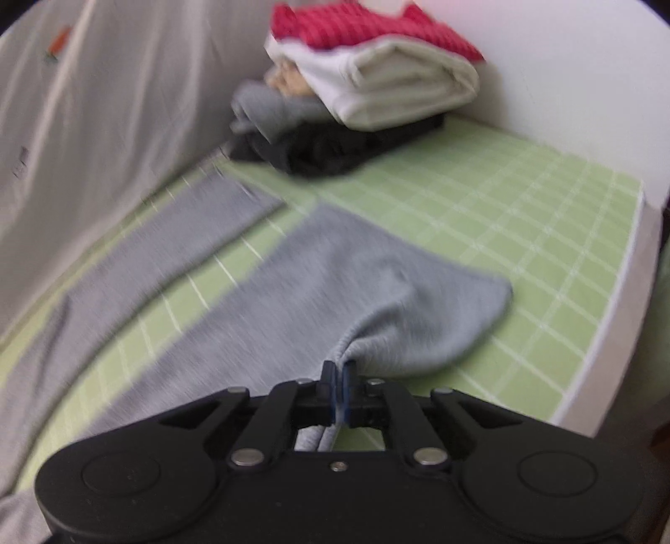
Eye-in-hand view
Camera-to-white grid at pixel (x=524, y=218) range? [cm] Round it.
29
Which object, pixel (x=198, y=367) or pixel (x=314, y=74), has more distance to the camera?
pixel (x=314, y=74)
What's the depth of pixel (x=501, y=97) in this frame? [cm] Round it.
39
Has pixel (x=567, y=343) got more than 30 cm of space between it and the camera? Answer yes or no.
no
